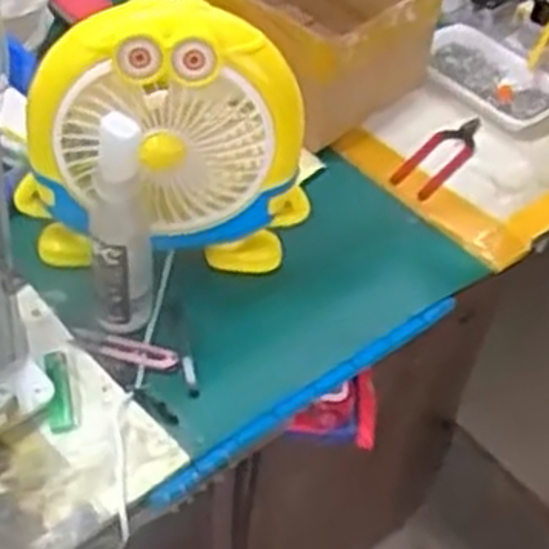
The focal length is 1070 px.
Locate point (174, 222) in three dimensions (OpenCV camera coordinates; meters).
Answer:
(-0.091, -0.047, 0.970)

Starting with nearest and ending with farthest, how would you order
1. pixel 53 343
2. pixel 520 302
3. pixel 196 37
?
1. pixel 196 37
2. pixel 53 343
3. pixel 520 302

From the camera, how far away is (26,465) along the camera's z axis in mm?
866

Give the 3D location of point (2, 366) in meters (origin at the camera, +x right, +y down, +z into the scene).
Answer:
(-0.227, 0.078, 0.888)

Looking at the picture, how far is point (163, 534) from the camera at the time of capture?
1.055m

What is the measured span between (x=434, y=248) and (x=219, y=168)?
0.246 meters

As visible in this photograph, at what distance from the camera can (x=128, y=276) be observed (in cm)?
91.0

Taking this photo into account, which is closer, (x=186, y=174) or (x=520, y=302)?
(x=186, y=174)

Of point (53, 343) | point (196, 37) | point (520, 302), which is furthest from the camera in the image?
point (520, 302)

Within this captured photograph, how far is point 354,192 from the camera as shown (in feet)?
3.658

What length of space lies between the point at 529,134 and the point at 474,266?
235 mm

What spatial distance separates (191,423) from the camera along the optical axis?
2.947 ft

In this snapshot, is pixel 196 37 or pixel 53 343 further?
pixel 53 343

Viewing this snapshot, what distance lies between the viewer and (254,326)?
977mm

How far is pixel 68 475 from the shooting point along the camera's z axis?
86.2cm

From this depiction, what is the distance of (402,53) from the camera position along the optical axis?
1143 millimetres

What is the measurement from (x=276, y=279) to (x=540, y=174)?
12.94 inches

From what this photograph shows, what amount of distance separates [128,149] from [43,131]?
0.122m

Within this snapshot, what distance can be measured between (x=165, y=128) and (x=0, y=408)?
0.893 ft

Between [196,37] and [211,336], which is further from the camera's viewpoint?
[211,336]

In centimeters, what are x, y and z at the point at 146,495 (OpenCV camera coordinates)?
(-10.1, 17.3, 85.8)

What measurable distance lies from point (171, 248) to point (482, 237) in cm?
31.8

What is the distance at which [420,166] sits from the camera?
1.146 m
